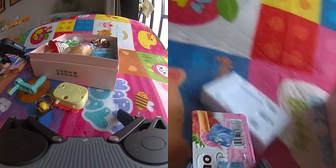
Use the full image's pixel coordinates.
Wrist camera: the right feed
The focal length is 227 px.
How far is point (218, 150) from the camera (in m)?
0.143
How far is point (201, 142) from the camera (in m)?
0.146
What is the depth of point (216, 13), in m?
0.303
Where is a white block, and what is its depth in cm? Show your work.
Location: (242, 106)
Opposite edges: (210, 81), (279, 133)
Size in pixels = √((279 - 210)² + (133 - 81)²) = 86 px
Actual size ≈ 8.2 cm
Depth = focal length · actual size / size in pixels = 227 · 8.2 / 86 = 21.6 cm
